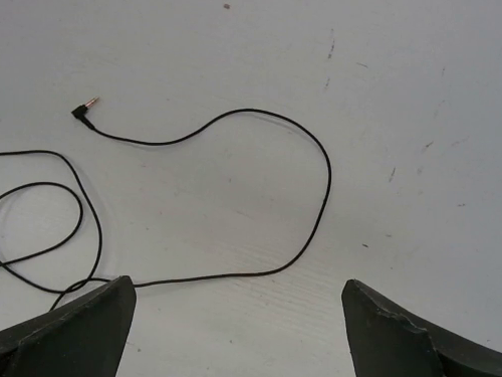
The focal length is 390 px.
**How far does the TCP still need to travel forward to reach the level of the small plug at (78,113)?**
23.1 cm in the pointing direction.

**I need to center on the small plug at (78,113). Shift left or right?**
That's left.

